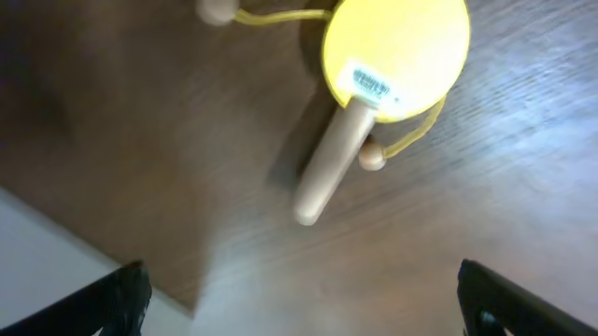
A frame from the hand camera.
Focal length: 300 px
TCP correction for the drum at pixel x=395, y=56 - 3 centimeters right; 6 centimeters up
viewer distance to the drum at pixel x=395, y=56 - 10 centimeters
